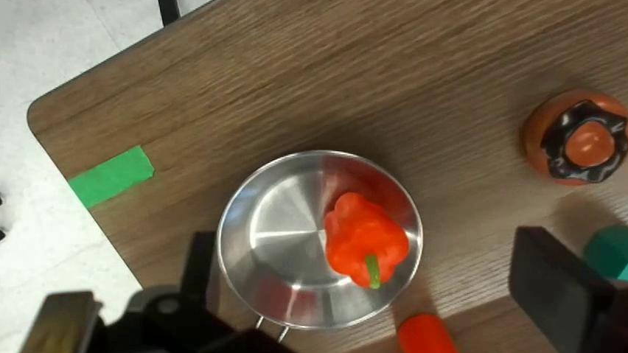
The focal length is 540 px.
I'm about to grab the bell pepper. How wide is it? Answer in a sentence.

I'd put it at 57 mm.

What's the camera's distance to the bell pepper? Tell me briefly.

329 mm, roughly.

